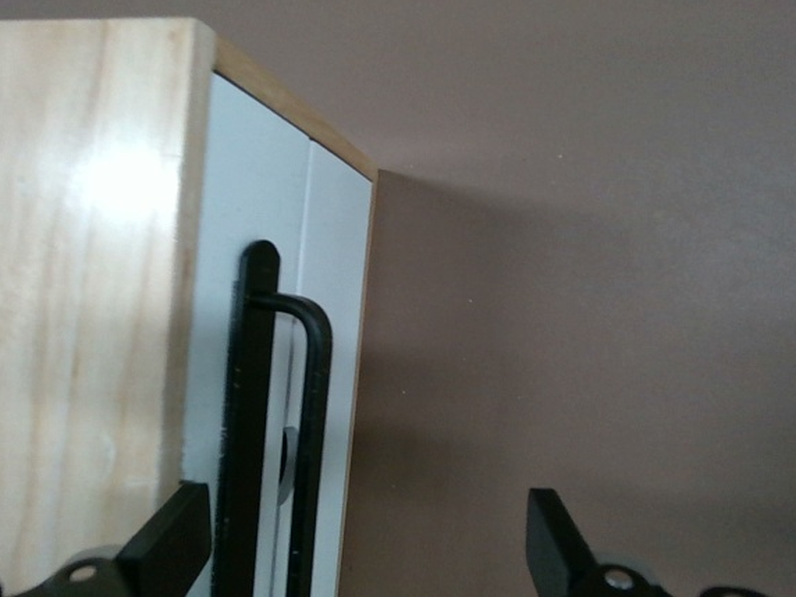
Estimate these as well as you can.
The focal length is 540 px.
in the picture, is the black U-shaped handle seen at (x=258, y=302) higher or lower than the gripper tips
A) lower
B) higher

B)

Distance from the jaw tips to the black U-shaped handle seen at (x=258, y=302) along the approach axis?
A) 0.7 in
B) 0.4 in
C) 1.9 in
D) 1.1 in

C)

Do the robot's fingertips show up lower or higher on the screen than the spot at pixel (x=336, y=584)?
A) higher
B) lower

A)

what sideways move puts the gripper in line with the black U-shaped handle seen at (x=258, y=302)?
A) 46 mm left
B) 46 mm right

A)

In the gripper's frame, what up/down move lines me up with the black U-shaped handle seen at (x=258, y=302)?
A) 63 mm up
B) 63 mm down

A)

